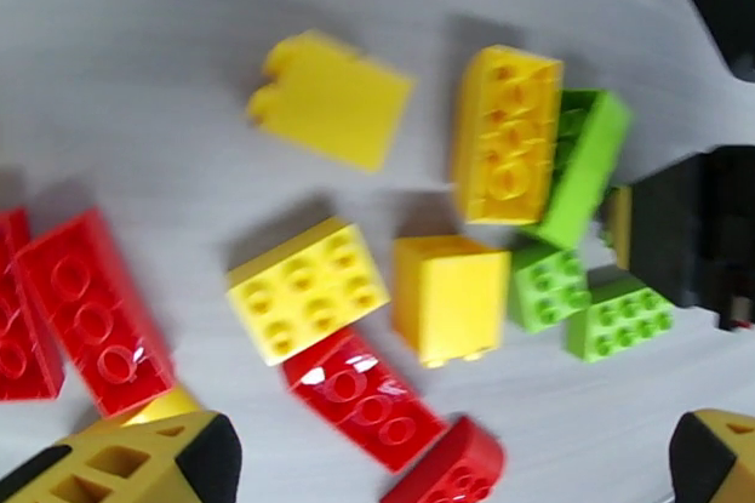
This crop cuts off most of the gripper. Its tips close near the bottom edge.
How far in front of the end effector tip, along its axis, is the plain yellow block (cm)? 8.5 cm.
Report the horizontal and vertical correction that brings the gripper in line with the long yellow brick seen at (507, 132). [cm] Right 2.5 cm, then up 2.2 cm.
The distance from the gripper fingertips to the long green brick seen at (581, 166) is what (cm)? 13.6 cm.
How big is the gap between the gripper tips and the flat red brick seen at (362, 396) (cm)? 9.6 cm.
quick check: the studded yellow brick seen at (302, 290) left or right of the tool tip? Left.
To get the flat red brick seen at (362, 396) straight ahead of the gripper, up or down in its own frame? Down.
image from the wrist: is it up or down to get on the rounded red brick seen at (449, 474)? Down.
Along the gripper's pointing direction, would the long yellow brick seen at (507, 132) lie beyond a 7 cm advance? Yes.
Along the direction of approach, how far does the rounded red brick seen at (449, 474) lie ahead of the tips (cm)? 7.0 cm.
